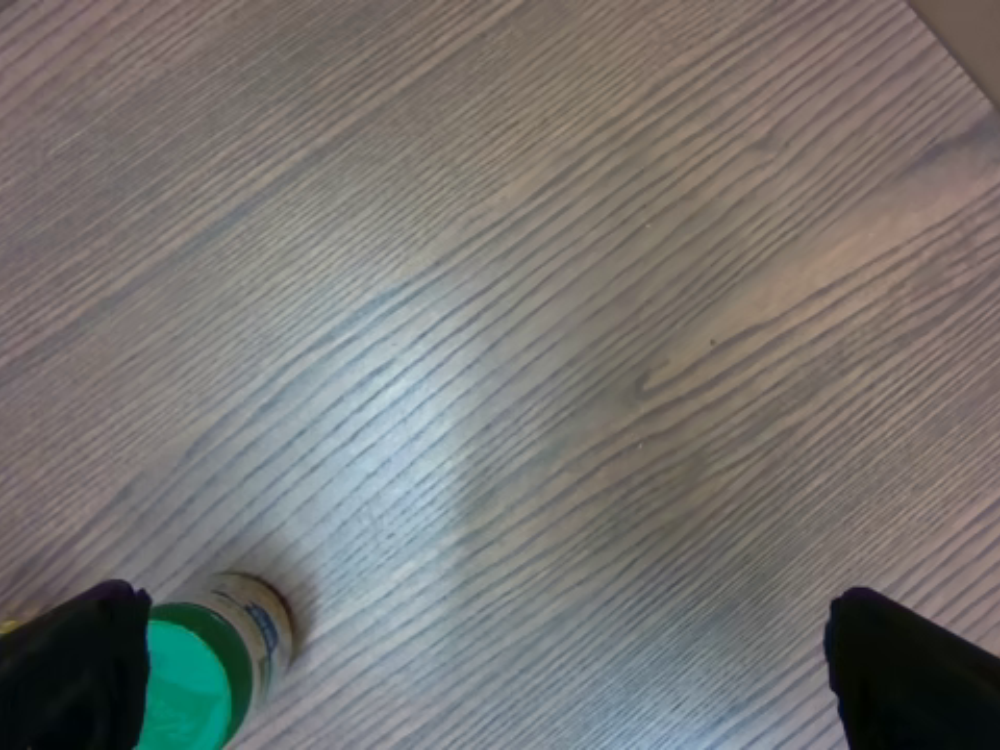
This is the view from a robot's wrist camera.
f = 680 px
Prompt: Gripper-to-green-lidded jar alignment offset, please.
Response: The gripper is lined up with the green-lidded jar once it moves 0.116m left and 0.139m down.

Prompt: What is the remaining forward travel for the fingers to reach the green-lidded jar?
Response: Only counting the approach direction, the green-lidded jar is forward of the fingertip plane by 0.133m.

